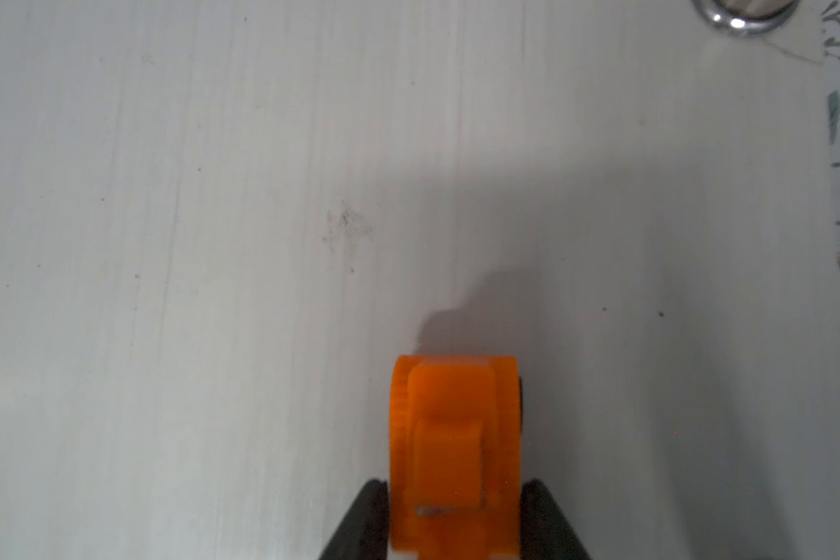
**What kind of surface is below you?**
a pale grey, lightly marked flat surface

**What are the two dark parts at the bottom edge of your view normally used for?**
gripping and holding objects

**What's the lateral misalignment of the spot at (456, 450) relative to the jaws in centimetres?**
right 0.1

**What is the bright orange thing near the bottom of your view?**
It's an orange object with rounded upper corners and a raised, blocky middle, but I can't tell exactly what it is.

